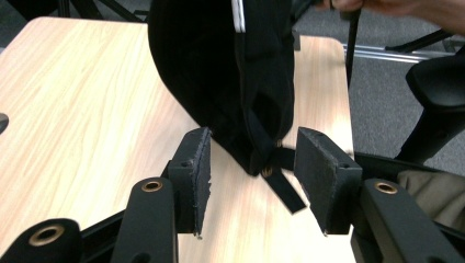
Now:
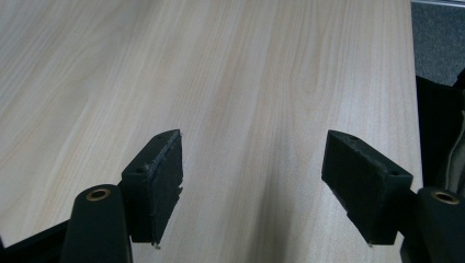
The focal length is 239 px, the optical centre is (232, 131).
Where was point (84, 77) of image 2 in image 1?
hidden
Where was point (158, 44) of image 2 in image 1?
hidden
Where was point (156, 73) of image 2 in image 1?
hidden
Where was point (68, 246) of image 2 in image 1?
on the gripper
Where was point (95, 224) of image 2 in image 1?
on the gripper
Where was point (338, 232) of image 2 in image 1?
out of view
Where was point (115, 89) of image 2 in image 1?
hidden
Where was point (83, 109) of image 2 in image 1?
hidden
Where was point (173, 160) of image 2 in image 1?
on the gripper
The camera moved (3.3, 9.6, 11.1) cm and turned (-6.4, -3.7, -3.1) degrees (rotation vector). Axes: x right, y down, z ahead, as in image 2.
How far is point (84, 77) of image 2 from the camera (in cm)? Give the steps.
Same point in image 1: hidden, so can't triangulate
Depth ≈ 18.6 cm
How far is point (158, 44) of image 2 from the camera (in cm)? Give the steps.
Same point in image 1: hidden, so can't triangulate
Depth ≈ 19.4 cm
